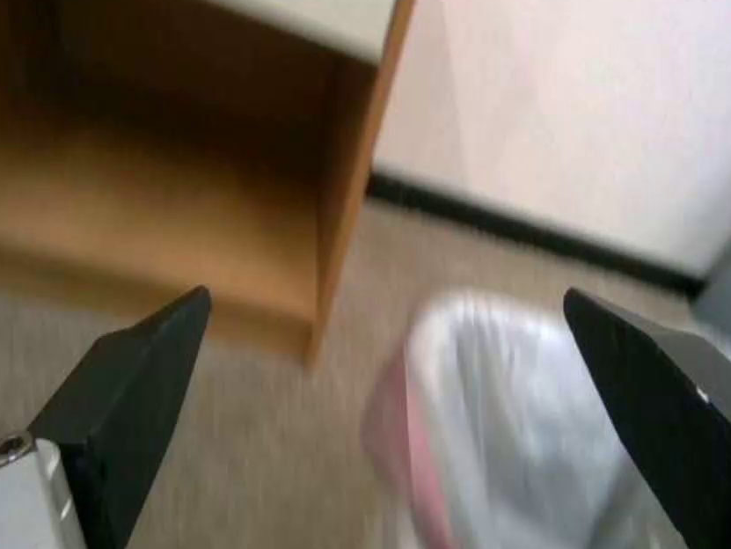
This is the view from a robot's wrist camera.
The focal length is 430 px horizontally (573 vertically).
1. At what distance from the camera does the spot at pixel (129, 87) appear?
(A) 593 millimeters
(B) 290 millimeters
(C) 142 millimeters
(A) 593 millimeters
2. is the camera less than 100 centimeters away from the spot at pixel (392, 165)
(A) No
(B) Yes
(B) Yes
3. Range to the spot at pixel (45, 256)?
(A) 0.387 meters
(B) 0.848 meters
(A) 0.387 meters
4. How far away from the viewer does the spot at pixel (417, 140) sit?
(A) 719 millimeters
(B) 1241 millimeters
(A) 719 millimeters
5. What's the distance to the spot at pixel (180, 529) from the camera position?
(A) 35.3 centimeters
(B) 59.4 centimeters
(A) 35.3 centimeters
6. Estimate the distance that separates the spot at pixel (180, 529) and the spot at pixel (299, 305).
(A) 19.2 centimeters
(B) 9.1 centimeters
(A) 19.2 centimeters
